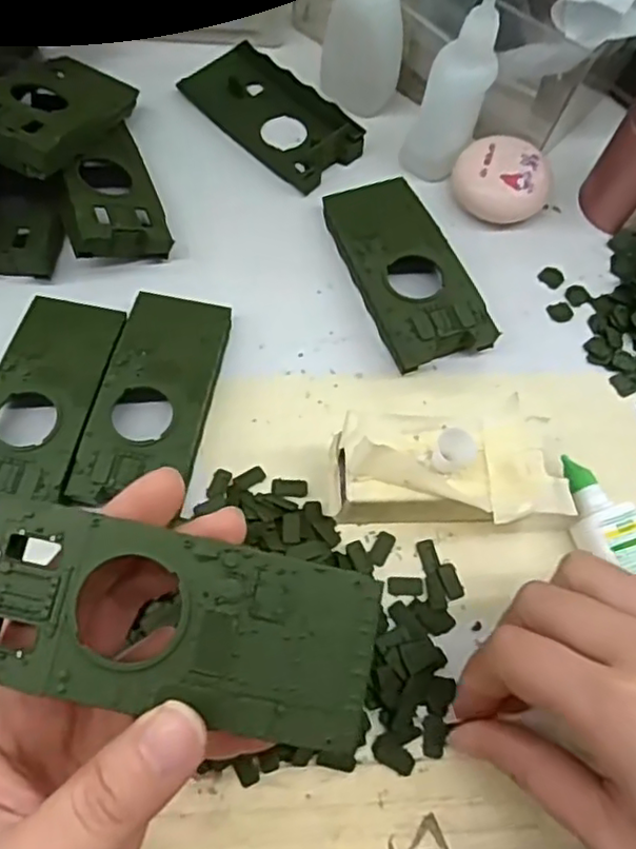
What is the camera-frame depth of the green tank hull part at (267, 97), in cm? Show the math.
Edge pixels: (213, 60), (342, 165)
Real size across the view ≈ 9.2 cm
Size in pixels = √((342 - 213)² + (165 - 60)²) = 166 px
Focal length ≈ 670 px
Depth = focal length · real size / size in pixels = 670 · 9.2 / 166 = 37.1 cm
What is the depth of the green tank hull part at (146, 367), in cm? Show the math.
Edge pixels: (168, 295), (103, 504)
Real size across the view ≈ 9.6 cm
Size in pixels = √((168 - 103)² + (504 - 295)²) = 219 px
Depth = focal length · real size / size in pixels = 670 · 9.6 / 219 = 29.4 cm
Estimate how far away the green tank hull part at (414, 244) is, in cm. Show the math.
Edge pixels: (364, 185), (449, 355)
Real size across the view ≈ 9.2 cm
Size in pixels = √((449 - 364)² + (355 - 185)²) = 190 px
Depth = focal length · real size / size in pixels = 670 · 9.2 / 190 = 32.4 cm
